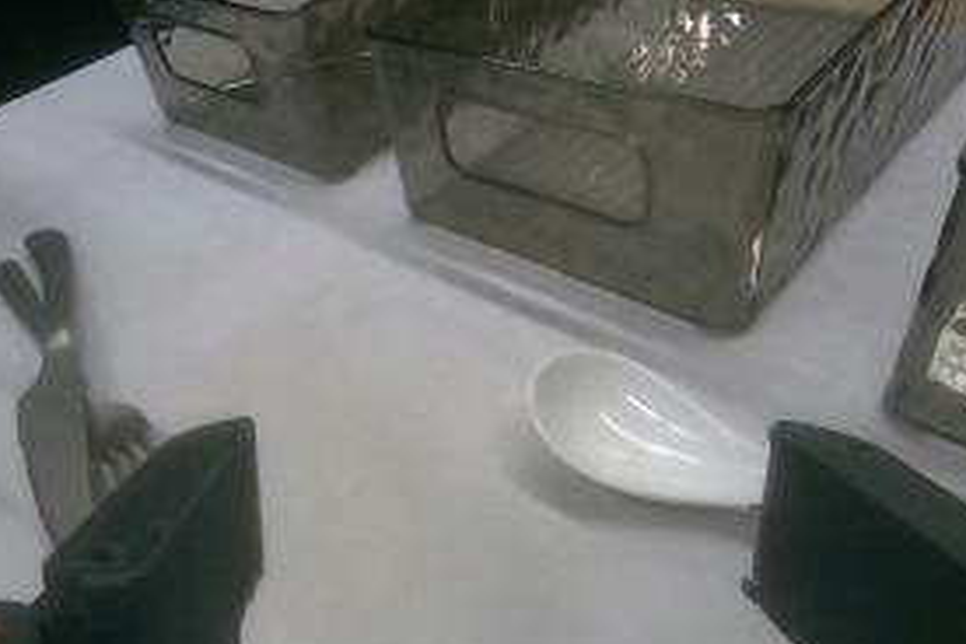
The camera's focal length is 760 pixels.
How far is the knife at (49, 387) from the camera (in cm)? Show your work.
True size ~ 1.9 cm
Edge pixels: (25, 390), (81, 385)
Apparent size = sqrt((81 - 25)**2 + (390 - 385)**2) = 56 px
Depth = focal length * true size / apparent size = 760 * 1.9 / 56 = 25.8 cm
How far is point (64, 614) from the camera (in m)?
0.064
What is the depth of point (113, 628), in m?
0.063
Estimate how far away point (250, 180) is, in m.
0.366
